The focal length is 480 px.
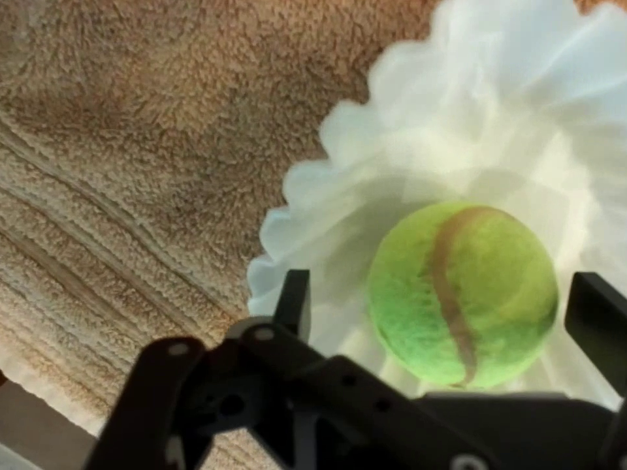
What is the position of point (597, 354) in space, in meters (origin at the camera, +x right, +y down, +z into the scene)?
(0.083, 0.035, 0.135)

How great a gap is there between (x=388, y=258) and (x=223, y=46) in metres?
0.10

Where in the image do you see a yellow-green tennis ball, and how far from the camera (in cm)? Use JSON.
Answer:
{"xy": [464, 293], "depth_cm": 14.1}

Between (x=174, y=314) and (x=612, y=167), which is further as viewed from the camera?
(x=174, y=314)

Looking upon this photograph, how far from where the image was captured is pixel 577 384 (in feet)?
0.54

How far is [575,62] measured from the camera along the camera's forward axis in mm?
121

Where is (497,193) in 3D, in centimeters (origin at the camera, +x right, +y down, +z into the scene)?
(7.0, -1.6, 17.9)

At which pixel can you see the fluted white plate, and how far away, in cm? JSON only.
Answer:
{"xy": [513, 72], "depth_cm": 13.5}

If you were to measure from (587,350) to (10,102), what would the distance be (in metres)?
0.22

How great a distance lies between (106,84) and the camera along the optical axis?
0.611ft

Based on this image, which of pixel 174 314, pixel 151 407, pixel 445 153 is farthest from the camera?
pixel 174 314

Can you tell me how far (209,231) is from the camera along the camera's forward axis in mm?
196

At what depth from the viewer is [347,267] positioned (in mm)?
186

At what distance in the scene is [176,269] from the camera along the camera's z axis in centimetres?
20.7

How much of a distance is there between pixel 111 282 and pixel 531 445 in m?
0.18

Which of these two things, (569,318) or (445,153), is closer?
(569,318)

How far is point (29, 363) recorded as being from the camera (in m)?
0.23

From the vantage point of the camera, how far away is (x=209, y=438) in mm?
116

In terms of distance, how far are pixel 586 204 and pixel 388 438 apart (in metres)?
0.14
